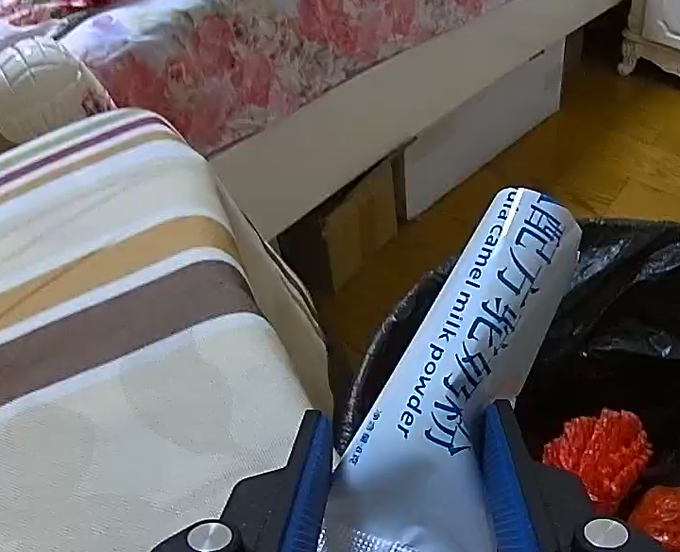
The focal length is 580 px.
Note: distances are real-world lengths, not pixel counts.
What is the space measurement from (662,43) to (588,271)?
1.536m

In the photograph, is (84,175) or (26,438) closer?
(26,438)

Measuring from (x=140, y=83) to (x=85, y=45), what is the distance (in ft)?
0.237

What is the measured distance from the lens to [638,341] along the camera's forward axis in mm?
285

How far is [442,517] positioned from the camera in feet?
0.328

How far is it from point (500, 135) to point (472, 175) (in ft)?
0.394

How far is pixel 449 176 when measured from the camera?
119.6 centimetres

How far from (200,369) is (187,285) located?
0.038 metres

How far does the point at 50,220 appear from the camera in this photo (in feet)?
0.785

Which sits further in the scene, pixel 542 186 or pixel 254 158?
pixel 542 186

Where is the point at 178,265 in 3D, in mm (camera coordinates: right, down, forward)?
(-59, -4, 205)

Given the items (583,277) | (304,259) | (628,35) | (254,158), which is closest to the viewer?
(583,277)

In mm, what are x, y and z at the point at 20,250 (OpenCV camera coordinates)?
(-140, -11, 225)

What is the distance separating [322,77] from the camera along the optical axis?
0.738 m

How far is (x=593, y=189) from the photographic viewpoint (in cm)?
119.7

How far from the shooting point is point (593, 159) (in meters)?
1.277

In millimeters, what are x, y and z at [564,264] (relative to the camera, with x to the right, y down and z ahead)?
(49, -3, 121)

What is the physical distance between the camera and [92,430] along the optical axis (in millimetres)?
157

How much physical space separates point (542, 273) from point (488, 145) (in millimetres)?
1208

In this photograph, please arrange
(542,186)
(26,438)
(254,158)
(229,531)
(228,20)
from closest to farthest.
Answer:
(229,531), (26,438), (228,20), (254,158), (542,186)

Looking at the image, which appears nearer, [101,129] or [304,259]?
[101,129]

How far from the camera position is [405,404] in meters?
0.114

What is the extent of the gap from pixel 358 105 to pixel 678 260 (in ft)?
2.040
